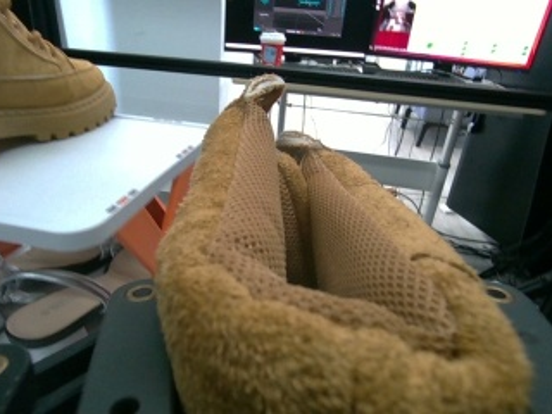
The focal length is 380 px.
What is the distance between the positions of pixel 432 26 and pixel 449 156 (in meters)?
0.528

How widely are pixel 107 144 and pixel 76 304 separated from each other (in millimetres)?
149

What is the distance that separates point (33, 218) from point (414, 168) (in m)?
1.704

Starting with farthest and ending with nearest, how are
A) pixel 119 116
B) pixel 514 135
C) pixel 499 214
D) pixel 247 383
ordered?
pixel 499 214 → pixel 514 135 → pixel 119 116 → pixel 247 383

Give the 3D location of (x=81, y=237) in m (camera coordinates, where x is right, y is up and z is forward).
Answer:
(-0.111, -0.017, 0.209)

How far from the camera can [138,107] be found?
5.698 ft

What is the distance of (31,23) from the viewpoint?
4.022 ft

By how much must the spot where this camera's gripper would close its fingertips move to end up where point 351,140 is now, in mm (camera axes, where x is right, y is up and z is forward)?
(369, 340, 1784)

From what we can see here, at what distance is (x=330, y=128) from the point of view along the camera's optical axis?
188.6 centimetres

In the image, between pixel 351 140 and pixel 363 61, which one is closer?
pixel 363 61

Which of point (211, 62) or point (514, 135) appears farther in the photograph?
point (514, 135)

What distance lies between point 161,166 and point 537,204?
4.688 ft

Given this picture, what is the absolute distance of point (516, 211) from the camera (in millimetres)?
1445

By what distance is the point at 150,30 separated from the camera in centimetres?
159.5

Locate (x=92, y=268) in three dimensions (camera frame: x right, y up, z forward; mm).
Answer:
(-214, -71, 428)

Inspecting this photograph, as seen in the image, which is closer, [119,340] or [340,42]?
[119,340]

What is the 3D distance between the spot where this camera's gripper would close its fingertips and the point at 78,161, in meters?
0.263

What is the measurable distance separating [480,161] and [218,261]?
1.897 m

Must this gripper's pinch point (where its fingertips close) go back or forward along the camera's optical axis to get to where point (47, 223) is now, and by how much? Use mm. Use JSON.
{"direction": "forward", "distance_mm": 101}

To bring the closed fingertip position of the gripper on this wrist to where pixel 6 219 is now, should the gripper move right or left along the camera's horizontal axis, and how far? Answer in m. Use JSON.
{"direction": "left", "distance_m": 0.164}

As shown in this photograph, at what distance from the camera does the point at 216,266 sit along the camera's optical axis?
0.061m

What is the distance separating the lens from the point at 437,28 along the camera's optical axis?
4.760ft

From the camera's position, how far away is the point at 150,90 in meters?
1.694

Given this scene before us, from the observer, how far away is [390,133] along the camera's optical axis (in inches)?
72.60

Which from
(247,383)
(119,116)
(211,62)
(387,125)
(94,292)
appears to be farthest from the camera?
(387,125)

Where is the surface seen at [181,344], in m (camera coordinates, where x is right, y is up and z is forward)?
(-0.014, -0.021, 0.056)

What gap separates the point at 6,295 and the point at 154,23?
155.1 centimetres
